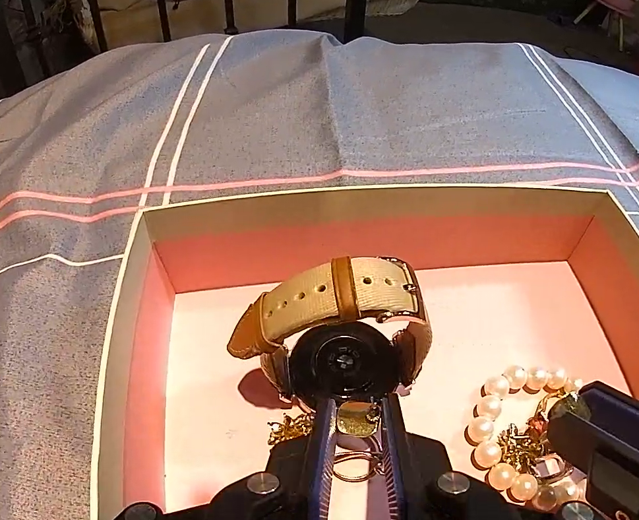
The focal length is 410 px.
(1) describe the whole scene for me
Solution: An open, pink-lined box sits on a grey-blue cloth with pink and white stripes. Inside are a watch with a beige and brown strap, a pearl-like beaded bracelet and some gold-coloured pieces, with a dark gripper in the foreground. Dark vertical bars are visible at the back.
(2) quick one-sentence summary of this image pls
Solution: A gripper is reaching into an open box with a pink interior that holds a watch and some jewellery, on top of a striped grey cloth.
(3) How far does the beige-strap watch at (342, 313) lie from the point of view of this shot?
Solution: 99 mm.
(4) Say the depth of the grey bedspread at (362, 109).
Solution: 251 mm.
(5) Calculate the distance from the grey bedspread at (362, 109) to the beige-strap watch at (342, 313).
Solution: 190 mm.
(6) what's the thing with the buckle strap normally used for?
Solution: It's worn on the wrist to tell the time.
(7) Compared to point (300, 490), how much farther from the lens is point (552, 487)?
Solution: 33 mm.
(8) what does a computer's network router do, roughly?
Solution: Forwards data between networks
